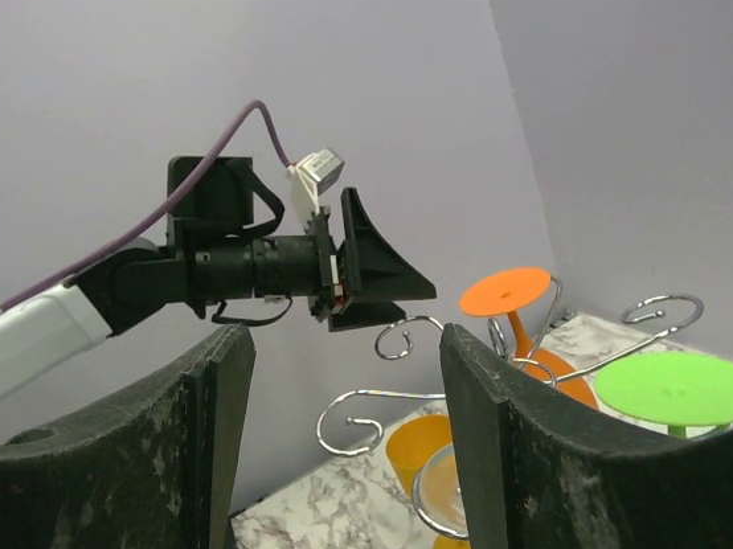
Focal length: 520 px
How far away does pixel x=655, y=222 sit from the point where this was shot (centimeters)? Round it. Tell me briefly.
The range from the camera to pixel x=655, y=222 is 75 centimeters.

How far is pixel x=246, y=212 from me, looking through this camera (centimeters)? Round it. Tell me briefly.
Pixel x=246, y=212 sits 44 centimeters from the camera.

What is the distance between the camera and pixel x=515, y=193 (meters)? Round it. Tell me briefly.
The distance between the lens and pixel x=515, y=193 is 0.92 meters.

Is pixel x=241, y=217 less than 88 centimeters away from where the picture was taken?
yes

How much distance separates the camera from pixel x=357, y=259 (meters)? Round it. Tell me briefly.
From the viewpoint of this photo, pixel x=357, y=259 is 0.43 meters away.

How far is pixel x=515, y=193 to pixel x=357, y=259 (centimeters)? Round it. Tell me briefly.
Measured in 3D, the distance from pixel x=515, y=193 to pixel x=357, y=259 is 58 centimeters.

